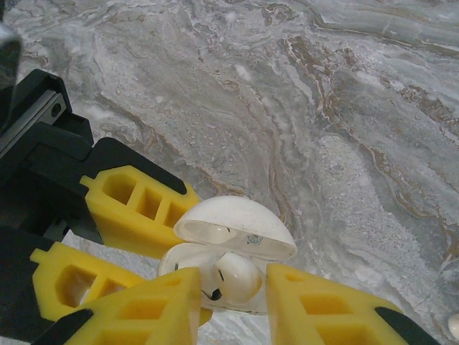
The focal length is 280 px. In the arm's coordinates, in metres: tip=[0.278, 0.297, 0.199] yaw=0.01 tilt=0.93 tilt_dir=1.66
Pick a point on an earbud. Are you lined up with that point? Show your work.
Earbud: at (238, 276)
Going straight down, the gripper lands at: (234, 279)
Error right in the picture ≈ 0.001 m
Error up in the picture ≈ 0.001 m
Picture right, in the arm's axes = (cos(yaw), sin(yaw)) = (cos(0.01), sin(0.01)) = (1.000, 0.010)
Picture up, in the arm's axes = (-sin(yaw), cos(yaw)) = (-0.010, 1.000)
Move = error right · picture right + error up · picture up = 0.001 · (1.000, 0.010) + 0.001 · (-0.010, 1.000) = (0.001, 0.001) m
Goal = tip + move = (0.278, 0.297) + (0.001, 0.001) = (0.279, 0.298) m
Distance to move = √(0.001² + 0.001²) = 0.001 m
Lined up (within 0.02 m)? 0.001 < 0.02, so yes
